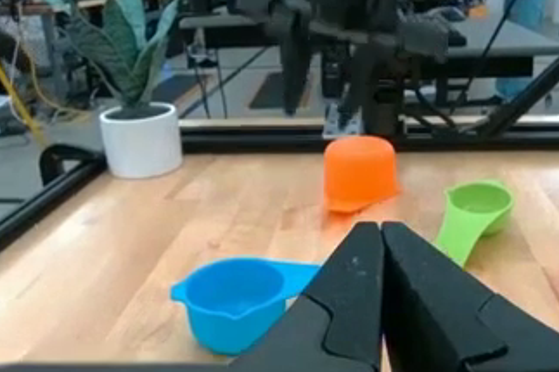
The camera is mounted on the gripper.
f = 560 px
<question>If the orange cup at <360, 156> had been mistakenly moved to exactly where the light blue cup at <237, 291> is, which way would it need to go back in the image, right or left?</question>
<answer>Right</answer>
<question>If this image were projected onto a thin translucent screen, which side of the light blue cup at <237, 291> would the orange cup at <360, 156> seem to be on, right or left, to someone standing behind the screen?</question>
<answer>Left</answer>
